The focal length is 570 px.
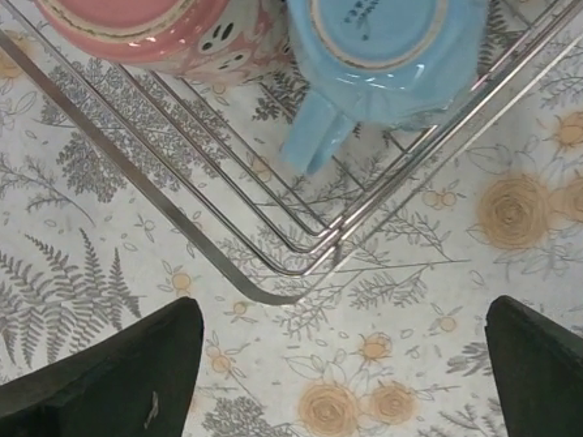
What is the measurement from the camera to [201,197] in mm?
365

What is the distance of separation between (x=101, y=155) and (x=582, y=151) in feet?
0.968

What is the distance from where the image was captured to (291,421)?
370mm

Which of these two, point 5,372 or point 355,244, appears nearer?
point 355,244

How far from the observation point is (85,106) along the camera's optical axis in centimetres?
37.8

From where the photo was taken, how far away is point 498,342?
0.441 feet

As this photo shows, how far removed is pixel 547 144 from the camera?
305 millimetres

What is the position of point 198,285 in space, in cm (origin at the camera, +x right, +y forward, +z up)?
(-5.9, 37.4, -4.4)

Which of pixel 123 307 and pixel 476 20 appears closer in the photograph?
pixel 476 20

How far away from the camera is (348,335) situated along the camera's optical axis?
35.2 centimetres

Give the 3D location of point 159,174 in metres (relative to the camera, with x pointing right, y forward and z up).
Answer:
(-0.083, 0.371, 0.028)

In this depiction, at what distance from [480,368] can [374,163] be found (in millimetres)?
140

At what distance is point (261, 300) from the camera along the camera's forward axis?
364 millimetres

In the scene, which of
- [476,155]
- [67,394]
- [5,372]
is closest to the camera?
[67,394]

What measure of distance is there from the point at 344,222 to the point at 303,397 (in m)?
0.119

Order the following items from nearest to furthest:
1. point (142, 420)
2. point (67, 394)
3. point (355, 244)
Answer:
point (67, 394), point (142, 420), point (355, 244)

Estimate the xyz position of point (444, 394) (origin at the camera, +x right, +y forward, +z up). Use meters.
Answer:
(0.095, 0.340, -0.110)

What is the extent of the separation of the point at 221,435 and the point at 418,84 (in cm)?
28.9

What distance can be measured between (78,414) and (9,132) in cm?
35.8

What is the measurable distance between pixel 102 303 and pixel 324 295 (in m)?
0.155

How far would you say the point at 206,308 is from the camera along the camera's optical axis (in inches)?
14.77

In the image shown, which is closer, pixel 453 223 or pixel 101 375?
pixel 101 375

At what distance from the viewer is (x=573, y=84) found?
0.298 metres
